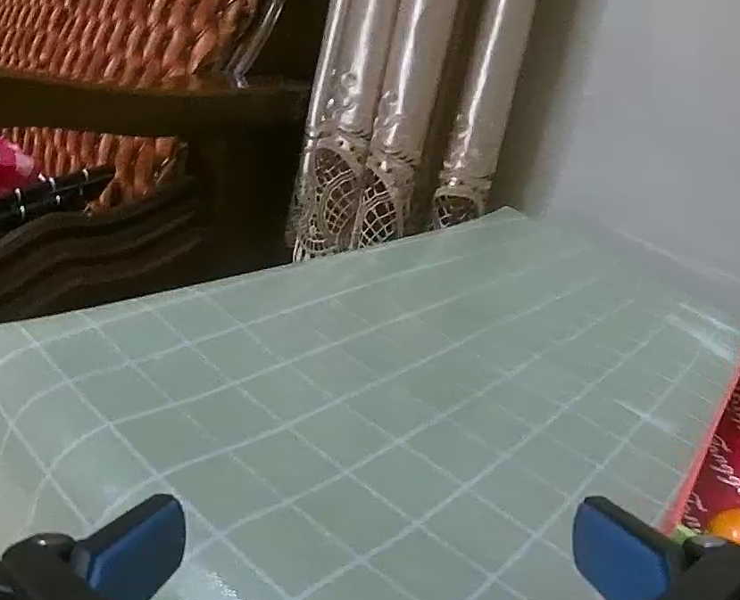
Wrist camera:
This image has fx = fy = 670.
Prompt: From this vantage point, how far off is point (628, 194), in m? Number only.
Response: 0.633

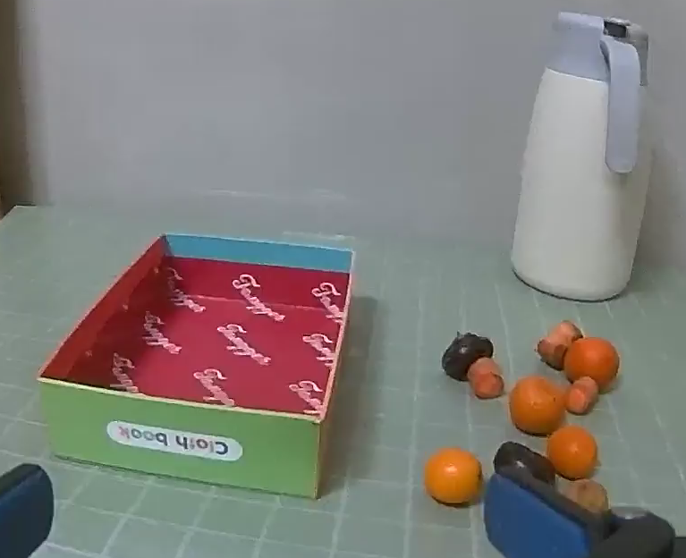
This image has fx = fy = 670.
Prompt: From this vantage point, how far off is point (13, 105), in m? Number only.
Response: 0.783

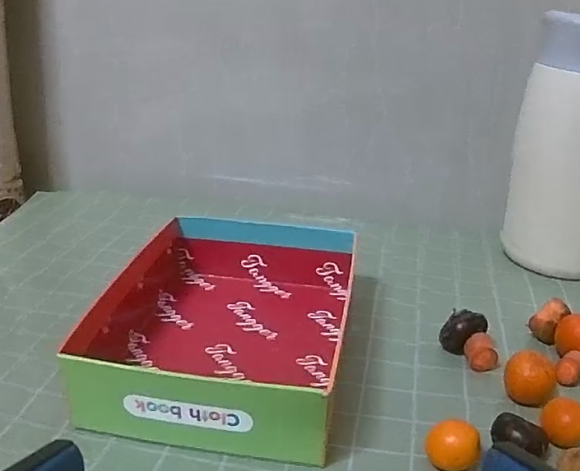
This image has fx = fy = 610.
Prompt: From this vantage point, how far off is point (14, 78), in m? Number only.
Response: 0.806

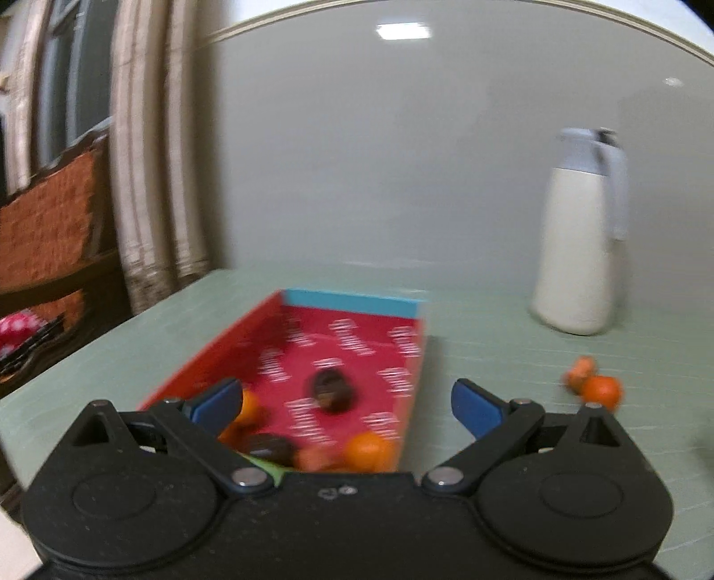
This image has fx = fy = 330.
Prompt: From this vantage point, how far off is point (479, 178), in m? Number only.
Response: 0.479

